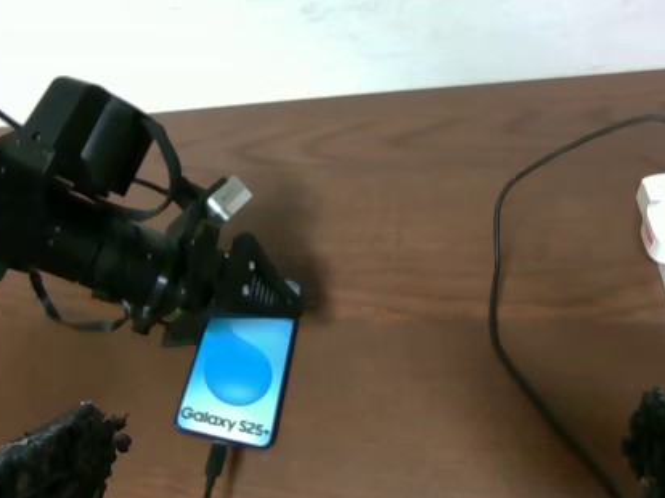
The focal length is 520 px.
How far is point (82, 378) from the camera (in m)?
0.485
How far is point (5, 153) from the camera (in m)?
0.296
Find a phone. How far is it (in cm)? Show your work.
Position in the image: (230, 404)
Endpoints: (193, 367), (285, 385)
Apparent size = √((285 − 193)² + (385 − 367)²) = 94 px
Physical size ≈ 7.7 cm
Distance from the camera = focal length × physical size ÷ apparent size = 520 × 7.7 ÷ 94 = 42.6 cm
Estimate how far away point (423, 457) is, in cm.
37.6
